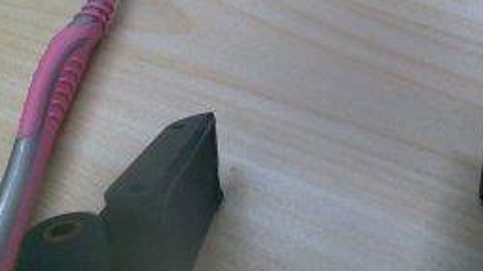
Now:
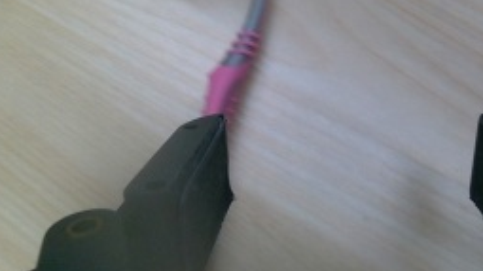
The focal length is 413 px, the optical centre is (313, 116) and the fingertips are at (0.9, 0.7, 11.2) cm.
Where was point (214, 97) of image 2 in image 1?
[48, 57]
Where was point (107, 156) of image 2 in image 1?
out of view
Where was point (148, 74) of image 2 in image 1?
out of view
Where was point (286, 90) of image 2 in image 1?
[145, 54]
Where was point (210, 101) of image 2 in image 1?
[44, 59]
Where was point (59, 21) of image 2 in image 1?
out of view
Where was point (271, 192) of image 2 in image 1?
[119, 154]
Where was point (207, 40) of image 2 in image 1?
[63, 20]
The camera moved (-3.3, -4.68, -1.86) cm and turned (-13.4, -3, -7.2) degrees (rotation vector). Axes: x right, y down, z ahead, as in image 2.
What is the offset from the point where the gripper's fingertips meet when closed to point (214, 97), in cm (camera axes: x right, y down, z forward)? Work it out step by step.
Match in image 1: (48, 57)
Lens distortion: small
Corrected for the turn = (48, 57) rotated by (13.4, 3, 7.2) degrees = (76, -77)
Shift in y = -77 - 97 = -174 px
Pixels from centre = -77 - 116 = -193 px
Depth = (focal length × move down - pixels from centre × move ahead) / shift = (413 × (-4.68) - (-193) × (-1.86)) / (-174) = (-1932.84 - 358.98) / (-174) = -2291.82 / (-174) = 13.2 cm
Right of the camera = (x - centre x) × depth / focal length = (214 - 313) × 13.2 / 413 = -3.2 cm
Down from the camera = (y - centre y) × depth / focal length = (97 - 116) × 13.2 / 413 = -0.6 cm
From the fingertips = (right, down, depth) - fingertips = (-3.2, -0.6, 13.2) - (0.9, 0.7, 11.2) = (-4.1, -1.3, 2.0) cm
Is that point where the fingertips would close? no
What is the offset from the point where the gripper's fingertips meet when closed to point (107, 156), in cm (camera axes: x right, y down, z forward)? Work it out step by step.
Match in image 1: out of view, so can't triangulate
Depth ≈ 13.8 cm
Right of the camera = (x - centre x) × depth / focal length = (107 - 313) × 13.8 / 413 = -6.9 cm
Down from the camera = (y - centre y) × depth / focal length = (156 - 116) × 13.8 / 413 = 1.3 cm
From the fingertips = (right, down, depth) - fingertips = (-6.9, 1.3, 13.8) - (0.9, 0.7, 11.2) = (-7.8, 0.6, 2.6) cm
Is that point where the fingertips would close? no
